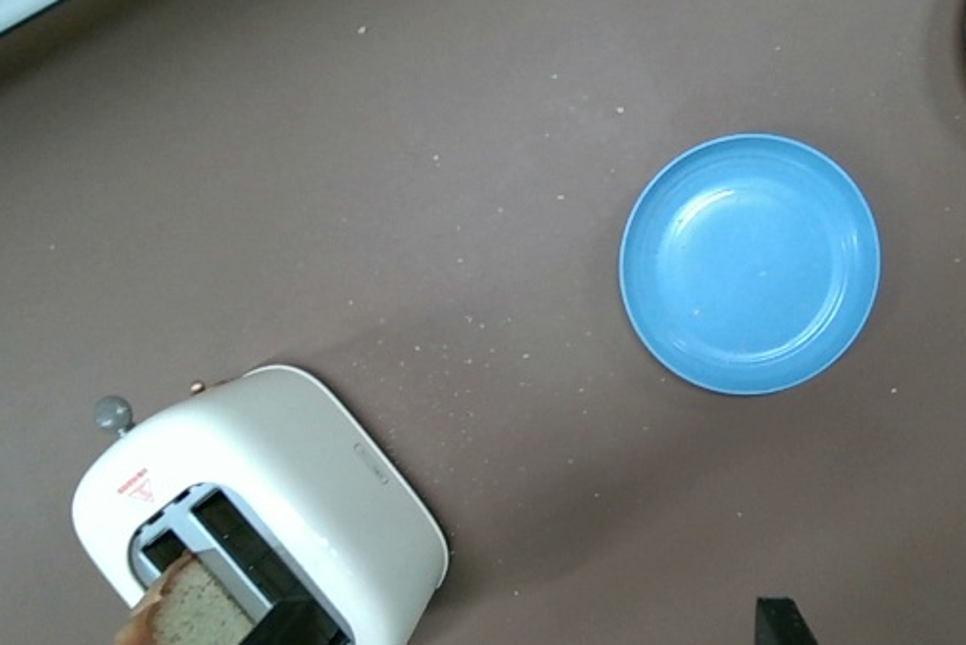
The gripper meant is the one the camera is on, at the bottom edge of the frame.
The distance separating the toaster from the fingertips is 35 centimeters.
